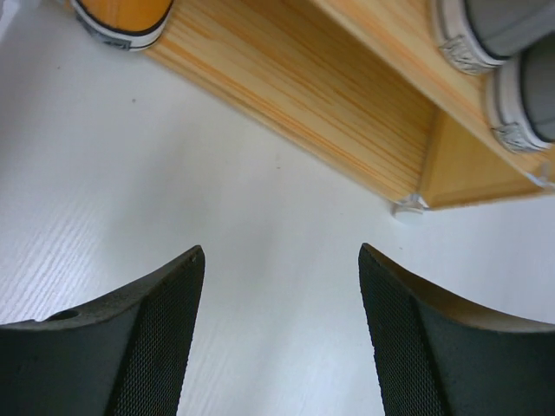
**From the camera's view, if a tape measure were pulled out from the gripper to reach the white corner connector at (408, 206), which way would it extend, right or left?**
right

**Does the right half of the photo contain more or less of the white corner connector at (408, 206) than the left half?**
more

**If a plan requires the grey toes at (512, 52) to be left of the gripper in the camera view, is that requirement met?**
no

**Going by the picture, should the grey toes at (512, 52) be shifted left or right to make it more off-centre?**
right

